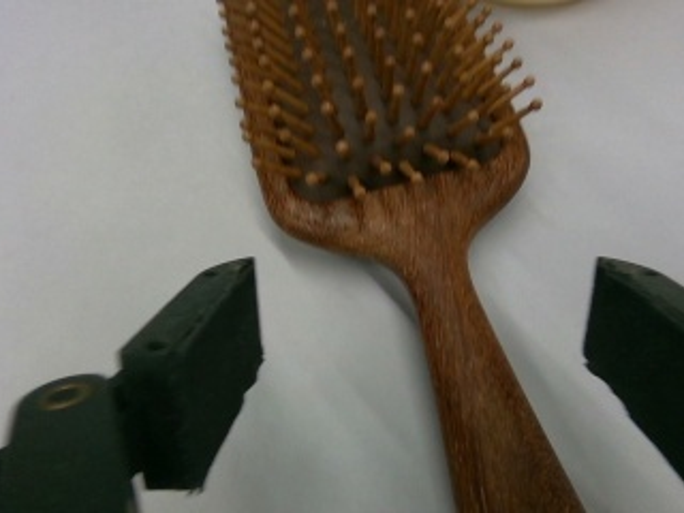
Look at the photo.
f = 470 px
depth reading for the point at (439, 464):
118 mm
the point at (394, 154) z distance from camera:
130 mm
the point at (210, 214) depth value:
155 mm
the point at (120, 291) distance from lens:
146 mm
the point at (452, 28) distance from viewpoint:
139 mm
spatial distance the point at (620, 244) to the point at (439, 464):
87 mm
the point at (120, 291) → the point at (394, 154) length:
92 mm
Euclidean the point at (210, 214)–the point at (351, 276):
51 mm
